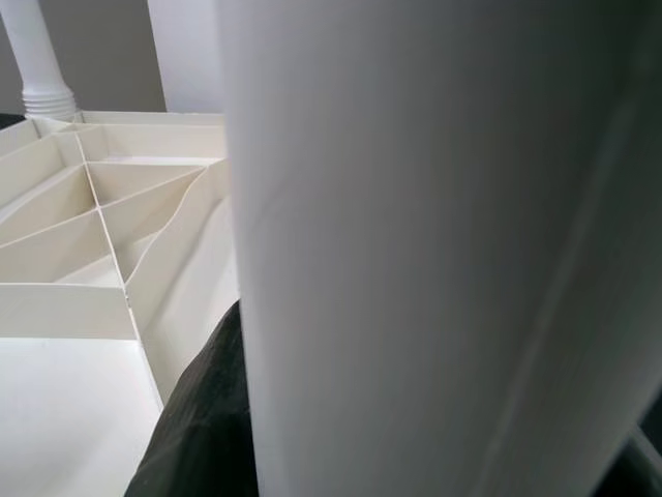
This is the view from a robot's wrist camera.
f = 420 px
Between pixel (294, 384) and pixel (31, 250), the greater distance from the camera belongs to pixel (31, 250).
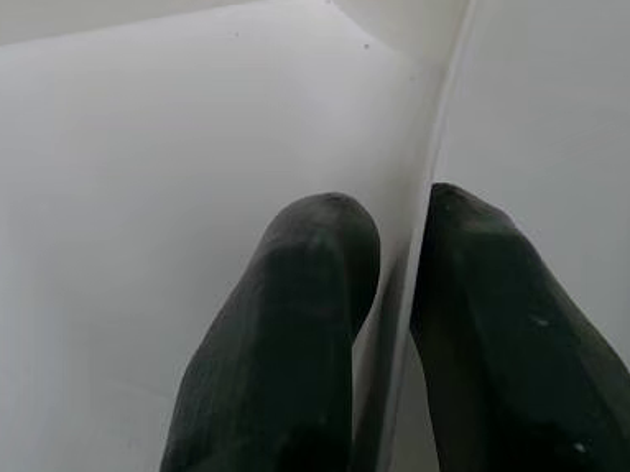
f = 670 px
Between pixel (106, 25) and pixel (86, 321), the greater distance from the camera belongs to pixel (106, 25).
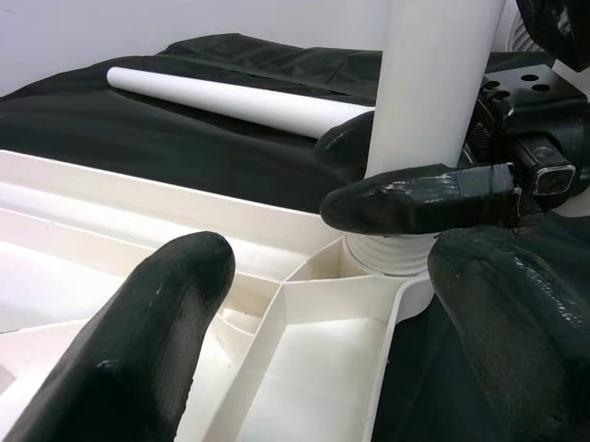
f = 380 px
Between pixel (333, 69) and pixel (408, 58), the greater distance from the camera belongs to pixel (333, 69).
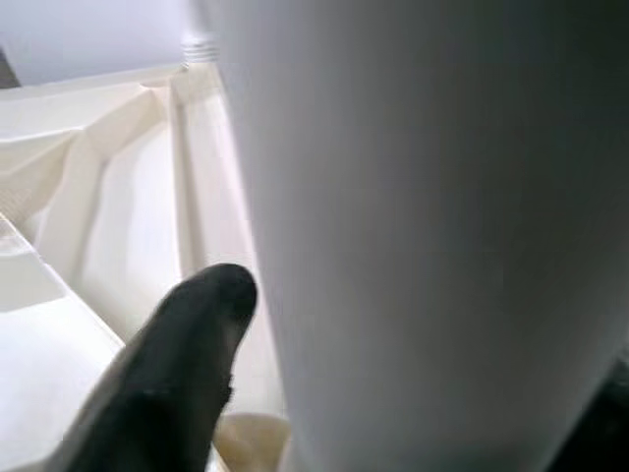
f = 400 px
Between pixel (238, 318) and pixel (10, 41), the greater distance from the camera belongs to pixel (10, 41).
